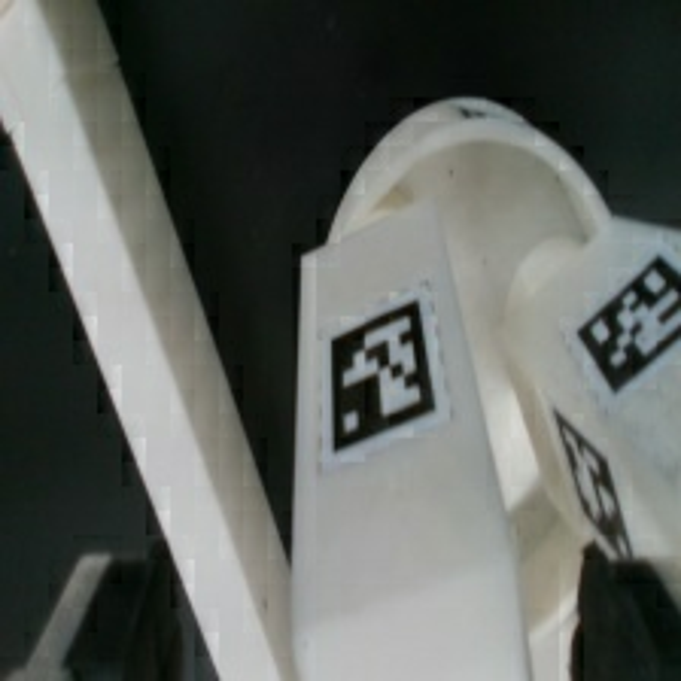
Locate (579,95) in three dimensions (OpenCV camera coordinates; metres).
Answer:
(0.074, -0.043, 0.153)

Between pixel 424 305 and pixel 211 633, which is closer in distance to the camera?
pixel 424 305

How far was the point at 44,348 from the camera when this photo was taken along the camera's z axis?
184mm

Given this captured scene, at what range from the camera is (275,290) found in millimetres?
174

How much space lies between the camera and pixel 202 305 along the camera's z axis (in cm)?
17.7

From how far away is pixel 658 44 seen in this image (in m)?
0.149

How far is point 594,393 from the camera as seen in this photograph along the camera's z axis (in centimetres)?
10.4

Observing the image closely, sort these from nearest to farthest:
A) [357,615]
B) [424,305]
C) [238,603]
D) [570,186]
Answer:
[357,615] → [424,305] → [570,186] → [238,603]

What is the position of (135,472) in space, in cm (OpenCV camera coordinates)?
(-8.4, 3.1, 19.2)

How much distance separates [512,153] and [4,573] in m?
0.226

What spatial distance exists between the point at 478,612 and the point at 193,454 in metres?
0.108

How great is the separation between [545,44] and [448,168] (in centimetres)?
3.6

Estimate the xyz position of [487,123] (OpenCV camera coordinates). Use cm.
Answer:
(3.9, -3.3, 13.3)

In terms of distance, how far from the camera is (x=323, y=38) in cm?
15.5

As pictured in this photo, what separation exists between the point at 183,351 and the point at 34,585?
0.353ft

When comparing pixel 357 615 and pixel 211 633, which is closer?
pixel 357 615

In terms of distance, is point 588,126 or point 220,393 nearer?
point 588,126

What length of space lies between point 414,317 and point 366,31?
71 mm

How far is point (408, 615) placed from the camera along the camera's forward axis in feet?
0.253

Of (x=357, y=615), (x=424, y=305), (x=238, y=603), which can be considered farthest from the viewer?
(x=238, y=603)

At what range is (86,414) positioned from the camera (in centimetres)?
18.9

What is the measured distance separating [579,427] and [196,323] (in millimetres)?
124

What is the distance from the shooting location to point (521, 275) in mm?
161
